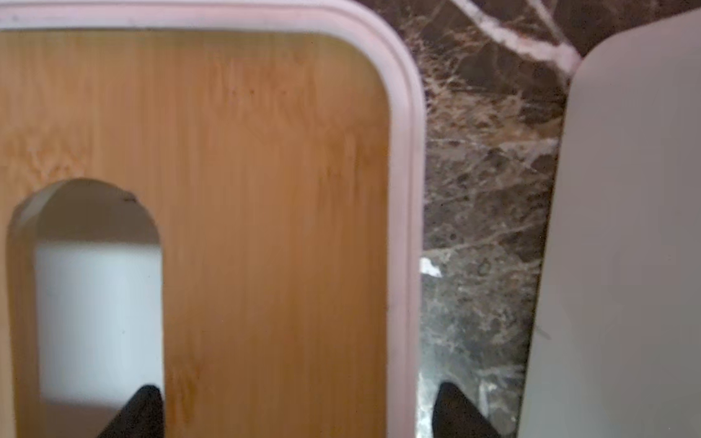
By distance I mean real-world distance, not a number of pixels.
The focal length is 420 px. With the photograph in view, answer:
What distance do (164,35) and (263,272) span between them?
44 millimetres

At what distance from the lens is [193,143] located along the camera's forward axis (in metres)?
0.07

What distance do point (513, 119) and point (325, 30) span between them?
8.2 centimetres

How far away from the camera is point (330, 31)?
7.1cm

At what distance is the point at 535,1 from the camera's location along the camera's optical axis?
12.7cm

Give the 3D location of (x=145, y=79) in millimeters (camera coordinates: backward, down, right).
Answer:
(-70, -24, -38)

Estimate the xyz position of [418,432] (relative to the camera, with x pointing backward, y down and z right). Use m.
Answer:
(-0.151, 0.065, 0.021)

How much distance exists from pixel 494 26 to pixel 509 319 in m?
0.09

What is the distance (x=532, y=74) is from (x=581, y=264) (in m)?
0.05

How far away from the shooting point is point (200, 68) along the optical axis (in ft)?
0.23

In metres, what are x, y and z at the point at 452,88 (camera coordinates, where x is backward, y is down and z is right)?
(-0.129, -0.038, 0.030)

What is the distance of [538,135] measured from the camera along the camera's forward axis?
5.30 inches

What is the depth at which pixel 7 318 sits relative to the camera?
3.18 inches

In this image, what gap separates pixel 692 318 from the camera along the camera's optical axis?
0.305 ft

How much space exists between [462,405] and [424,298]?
50 mm

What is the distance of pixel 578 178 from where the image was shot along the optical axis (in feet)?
0.41

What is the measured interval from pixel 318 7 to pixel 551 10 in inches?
3.55

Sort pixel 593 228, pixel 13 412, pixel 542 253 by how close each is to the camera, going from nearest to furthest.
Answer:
pixel 13 412 → pixel 593 228 → pixel 542 253

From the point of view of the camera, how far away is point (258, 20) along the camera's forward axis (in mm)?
68

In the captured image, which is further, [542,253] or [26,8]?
[542,253]

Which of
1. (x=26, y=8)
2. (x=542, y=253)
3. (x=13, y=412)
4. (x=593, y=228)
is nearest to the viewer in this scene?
(x=26, y=8)

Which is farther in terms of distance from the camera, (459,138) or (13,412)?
(459,138)
